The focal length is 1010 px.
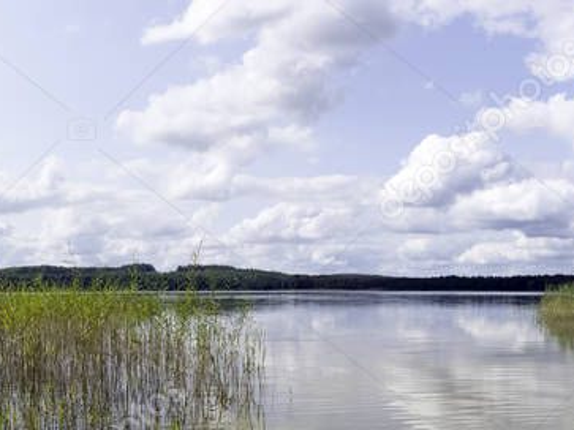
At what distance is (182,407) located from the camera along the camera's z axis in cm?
1467

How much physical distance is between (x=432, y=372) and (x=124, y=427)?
9353 mm

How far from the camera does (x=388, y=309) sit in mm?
65542

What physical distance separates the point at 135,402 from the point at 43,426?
110 inches

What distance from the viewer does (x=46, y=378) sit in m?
14.8

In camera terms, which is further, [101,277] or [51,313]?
[101,277]

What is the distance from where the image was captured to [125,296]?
63.6 feet

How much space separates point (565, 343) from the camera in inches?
1135

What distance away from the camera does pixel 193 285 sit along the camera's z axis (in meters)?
19.7

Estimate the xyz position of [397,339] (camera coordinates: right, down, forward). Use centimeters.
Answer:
(365, 408, 3295)

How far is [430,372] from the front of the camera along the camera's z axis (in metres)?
21.1

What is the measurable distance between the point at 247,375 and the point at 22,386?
4649mm

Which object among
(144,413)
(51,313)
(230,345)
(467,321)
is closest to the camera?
(144,413)

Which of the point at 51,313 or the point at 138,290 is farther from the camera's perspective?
the point at 138,290

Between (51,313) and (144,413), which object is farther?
(51,313)

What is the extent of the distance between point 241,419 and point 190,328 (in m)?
5.15

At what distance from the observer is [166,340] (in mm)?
17745

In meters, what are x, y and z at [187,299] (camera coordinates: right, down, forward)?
(-1.81, 1.57, 19.01)

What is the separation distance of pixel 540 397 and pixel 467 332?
20072mm

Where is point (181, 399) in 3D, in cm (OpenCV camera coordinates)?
(-156, 276, 1537)

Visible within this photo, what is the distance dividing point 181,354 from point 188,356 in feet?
3.65

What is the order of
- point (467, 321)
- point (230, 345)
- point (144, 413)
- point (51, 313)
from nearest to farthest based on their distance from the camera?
1. point (144, 413)
2. point (51, 313)
3. point (230, 345)
4. point (467, 321)

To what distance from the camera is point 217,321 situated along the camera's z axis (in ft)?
64.0
